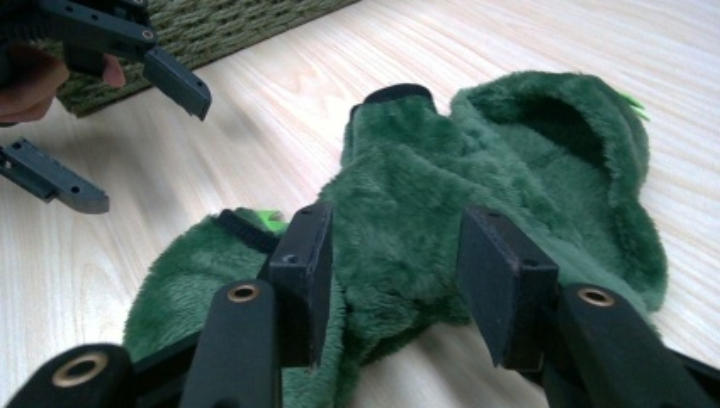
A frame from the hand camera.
1. Tell me the distance from the viewpoint to the spot at pixel (545, 36). In inches, please. Round it.
12 in
2. What distance is the spot at pixel (355, 272) from the camera at? In inches, please. Round it.
6 in
3. Depth to the spot at pixel (639, 289), please. In inches, please. Round it.
6 in
4. I need the actual distance from the spot at pixel (386, 323) to the spot at pixel (545, 36), not the on-screen one. In inches, please. Round it.
11 in
5. From the camera, how far is the spot at pixel (428, 252)? In inches, please. Round it.
6 in
6. Please give distance of the spot at pixel (355, 272) from the spot at pixel (639, 289). In inches, please. Round it.
5 in
7. How far does the camera sit from the spot at pixel (634, 192)? In inches, please. Round it.
6 in
